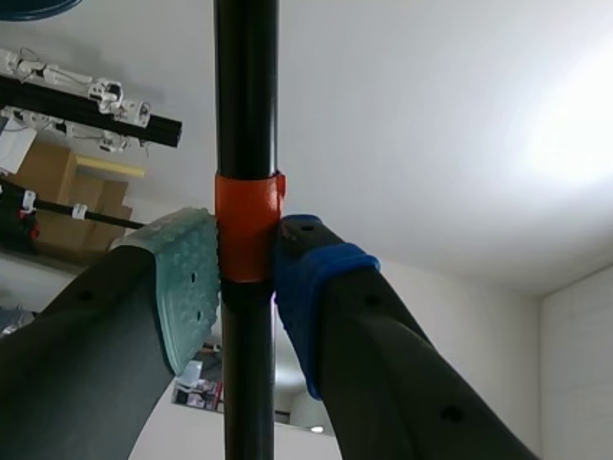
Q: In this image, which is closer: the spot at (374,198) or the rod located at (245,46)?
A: rod located at (245,46)
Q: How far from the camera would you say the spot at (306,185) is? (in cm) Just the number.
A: 219.6
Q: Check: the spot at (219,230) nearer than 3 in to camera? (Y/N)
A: N
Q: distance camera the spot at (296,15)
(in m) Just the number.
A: 1.414
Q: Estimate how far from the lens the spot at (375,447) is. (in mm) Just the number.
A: 72
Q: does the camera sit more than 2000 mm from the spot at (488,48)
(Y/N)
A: N
